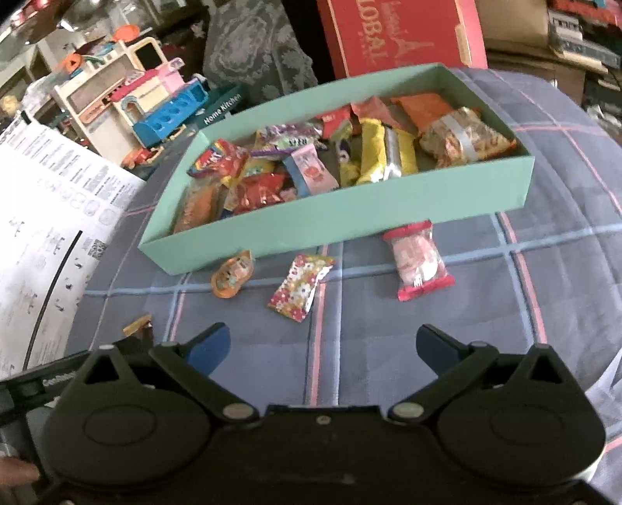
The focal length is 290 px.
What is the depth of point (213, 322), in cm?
24.8
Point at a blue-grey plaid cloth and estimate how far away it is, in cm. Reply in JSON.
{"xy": [536, 272], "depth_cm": 17.9}
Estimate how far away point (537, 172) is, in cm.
22.8
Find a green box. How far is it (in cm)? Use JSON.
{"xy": [441, 195], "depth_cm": 20.9}
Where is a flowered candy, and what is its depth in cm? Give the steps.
Pixel: (292, 300)
Endpoints: (284, 315), (317, 255)
Apparent size = √((317 − 284)² + (315 − 255)²) = 68 px
Physical size ≈ 5.6 cm
Depth = focal length × physical size / apparent size = 290 × 5.6 / 68 = 23.9 cm
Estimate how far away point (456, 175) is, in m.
0.193
